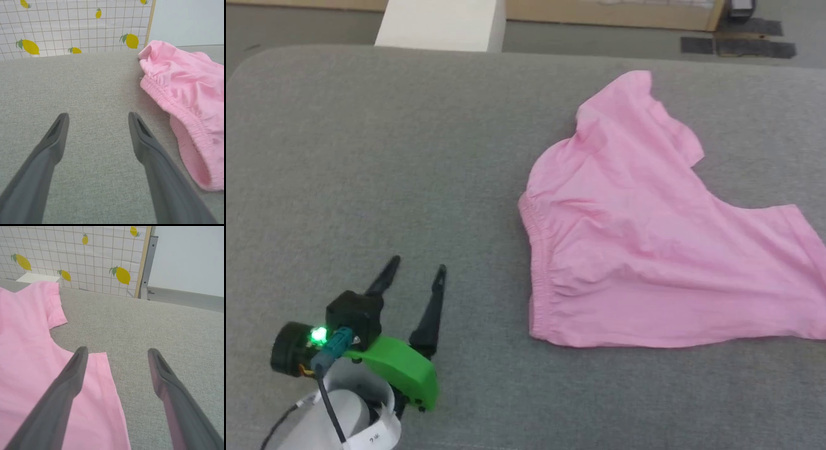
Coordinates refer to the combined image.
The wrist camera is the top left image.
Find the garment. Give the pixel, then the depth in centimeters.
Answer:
[220,112], 19.8 centimeters

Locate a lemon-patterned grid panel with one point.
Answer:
[33,27]

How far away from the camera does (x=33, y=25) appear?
717 millimetres

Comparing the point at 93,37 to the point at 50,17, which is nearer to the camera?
the point at 50,17

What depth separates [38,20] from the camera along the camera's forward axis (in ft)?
2.332

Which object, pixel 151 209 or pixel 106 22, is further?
pixel 106 22

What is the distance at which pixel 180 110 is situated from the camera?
19.8 cm

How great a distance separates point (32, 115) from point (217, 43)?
1509 mm

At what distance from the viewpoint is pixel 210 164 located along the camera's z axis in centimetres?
16.6

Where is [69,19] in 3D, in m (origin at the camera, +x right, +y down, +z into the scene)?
(-0.218, -0.483, 0.745)

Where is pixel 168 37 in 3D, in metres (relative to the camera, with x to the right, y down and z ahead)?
(0.401, -0.536, 1.113)

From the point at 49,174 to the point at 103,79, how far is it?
242 millimetres

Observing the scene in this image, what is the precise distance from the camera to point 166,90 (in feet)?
0.706

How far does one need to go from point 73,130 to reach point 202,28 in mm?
1325

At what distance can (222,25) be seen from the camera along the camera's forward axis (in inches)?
45.42

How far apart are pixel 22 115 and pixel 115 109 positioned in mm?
143

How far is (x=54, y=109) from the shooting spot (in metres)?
0.229

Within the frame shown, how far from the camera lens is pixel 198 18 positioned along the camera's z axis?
1.073 meters

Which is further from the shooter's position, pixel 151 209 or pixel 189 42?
pixel 189 42
